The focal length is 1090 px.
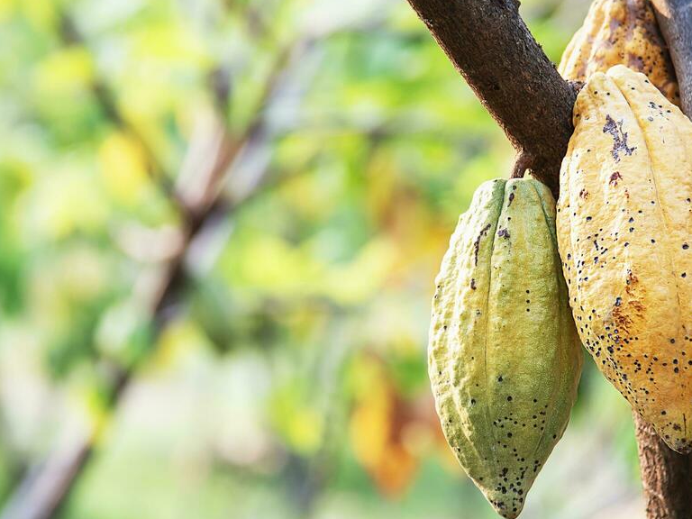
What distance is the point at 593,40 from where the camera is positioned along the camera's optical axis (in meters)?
0.80

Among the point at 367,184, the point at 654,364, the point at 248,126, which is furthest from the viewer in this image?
the point at 367,184

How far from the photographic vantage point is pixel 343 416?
364cm

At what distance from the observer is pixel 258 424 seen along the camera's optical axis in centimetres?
463

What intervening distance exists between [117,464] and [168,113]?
4.37m

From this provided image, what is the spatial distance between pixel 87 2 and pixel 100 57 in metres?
1.18

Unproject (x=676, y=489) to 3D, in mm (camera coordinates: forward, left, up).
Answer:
(691, -210, -146)

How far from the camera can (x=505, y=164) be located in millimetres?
2532

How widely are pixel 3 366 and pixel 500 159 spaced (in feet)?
19.6

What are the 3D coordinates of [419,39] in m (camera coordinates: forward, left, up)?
(2.57, -0.17, 0.52)

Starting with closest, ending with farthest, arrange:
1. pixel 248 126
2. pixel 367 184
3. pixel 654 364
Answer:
pixel 654 364
pixel 248 126
pixel 367 184

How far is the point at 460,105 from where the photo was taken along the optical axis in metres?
2.26

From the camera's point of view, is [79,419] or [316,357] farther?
[316,357]

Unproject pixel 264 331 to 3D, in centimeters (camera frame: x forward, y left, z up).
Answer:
(332, 25, -22)

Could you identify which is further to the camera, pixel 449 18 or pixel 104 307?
pixel 104 307

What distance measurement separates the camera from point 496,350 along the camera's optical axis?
0.64 m

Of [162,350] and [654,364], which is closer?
[654,364]

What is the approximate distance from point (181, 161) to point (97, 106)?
3.41 feet

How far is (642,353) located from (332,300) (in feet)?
7.61

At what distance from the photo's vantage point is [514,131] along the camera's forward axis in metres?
0.68

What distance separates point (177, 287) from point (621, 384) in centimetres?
208

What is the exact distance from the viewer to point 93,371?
272cm

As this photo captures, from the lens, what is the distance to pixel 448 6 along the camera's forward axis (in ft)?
2.06
